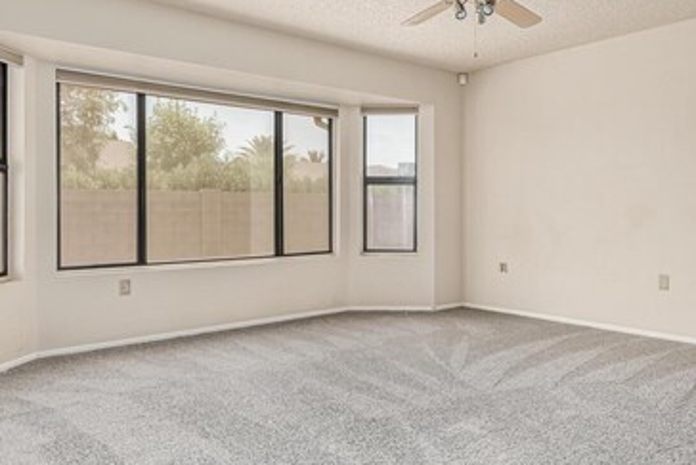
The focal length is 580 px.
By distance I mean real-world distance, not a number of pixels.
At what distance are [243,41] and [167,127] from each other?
1.00m

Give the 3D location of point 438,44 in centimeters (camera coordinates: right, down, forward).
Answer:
(82, -168, 511)

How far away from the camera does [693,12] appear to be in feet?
13.5

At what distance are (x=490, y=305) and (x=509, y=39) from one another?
8.87 feet

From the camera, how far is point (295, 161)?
589 centimetres

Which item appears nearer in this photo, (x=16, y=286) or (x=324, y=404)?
(x=324, y=404)

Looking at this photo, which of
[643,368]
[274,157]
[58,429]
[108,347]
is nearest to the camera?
[58,429]

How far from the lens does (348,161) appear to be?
608 centimetres

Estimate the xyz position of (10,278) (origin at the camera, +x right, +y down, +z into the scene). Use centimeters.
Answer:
(-230, 31, 433)

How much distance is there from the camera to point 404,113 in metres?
6.09

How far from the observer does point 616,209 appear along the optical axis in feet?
16.0

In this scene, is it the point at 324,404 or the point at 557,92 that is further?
the point at 557,92

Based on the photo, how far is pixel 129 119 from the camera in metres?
4.95

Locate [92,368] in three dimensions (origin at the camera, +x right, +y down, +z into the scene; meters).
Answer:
(-1.70, 0.91, 4.20)

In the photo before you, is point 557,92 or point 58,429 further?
point 557,92

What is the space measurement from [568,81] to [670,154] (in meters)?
1.19

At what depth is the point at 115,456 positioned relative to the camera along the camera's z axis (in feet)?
8.93

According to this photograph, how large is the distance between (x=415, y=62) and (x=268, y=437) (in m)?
4.08

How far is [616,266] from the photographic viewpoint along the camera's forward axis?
16.0 feet

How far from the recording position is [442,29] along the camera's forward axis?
4668 millimetres

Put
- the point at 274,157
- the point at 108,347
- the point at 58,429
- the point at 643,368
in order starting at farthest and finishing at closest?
the point at 274,157, the point at 108,347, the point at 643,368, the point at 58,429

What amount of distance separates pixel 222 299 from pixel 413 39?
9.31 feet

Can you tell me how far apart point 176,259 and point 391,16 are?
2.71 metres
